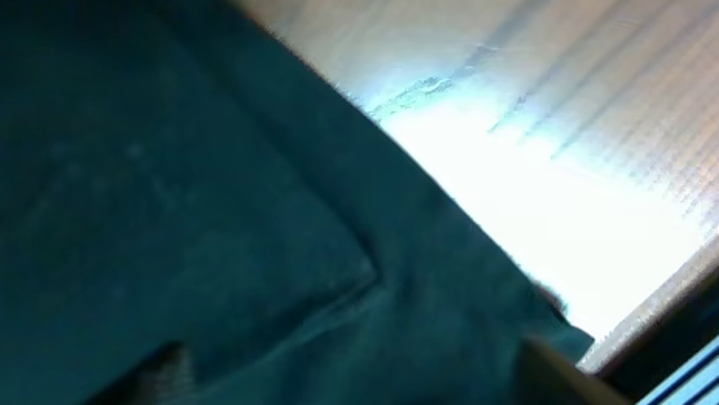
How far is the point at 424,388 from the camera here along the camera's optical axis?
22.9 centimetres

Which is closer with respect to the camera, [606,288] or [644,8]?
[644,8]

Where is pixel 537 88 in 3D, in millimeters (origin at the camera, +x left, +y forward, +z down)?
(-59, 168, -38)

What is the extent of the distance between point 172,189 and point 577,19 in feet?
0.456

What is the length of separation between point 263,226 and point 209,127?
0.126ft

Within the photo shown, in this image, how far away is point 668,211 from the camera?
0.682ft

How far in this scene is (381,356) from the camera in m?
0.213

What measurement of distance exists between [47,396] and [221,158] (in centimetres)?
12.0

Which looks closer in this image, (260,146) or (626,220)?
(260,146)

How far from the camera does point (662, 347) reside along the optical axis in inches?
9.40

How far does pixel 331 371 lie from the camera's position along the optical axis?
212mm

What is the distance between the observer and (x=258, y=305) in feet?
0.605

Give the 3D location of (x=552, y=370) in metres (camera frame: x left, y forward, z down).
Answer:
(-0.030, 0.080, 0.026)

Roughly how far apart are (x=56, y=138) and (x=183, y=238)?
48 mm

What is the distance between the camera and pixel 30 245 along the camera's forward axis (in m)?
0.156

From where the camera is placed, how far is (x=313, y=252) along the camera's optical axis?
178mm

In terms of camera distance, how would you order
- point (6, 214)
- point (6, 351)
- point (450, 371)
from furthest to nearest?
1. point (450, 371)
2. point (6, 351)
3. point (6, 214)

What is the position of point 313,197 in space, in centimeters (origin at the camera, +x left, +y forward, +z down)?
(1.6, 16.8, -0.2)

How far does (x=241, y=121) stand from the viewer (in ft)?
0.495

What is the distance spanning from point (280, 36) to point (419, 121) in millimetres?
52

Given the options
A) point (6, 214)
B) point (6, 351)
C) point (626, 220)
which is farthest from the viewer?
point (626, 220)

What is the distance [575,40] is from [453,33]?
0.139 ft

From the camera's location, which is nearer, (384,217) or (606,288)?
(384,217)
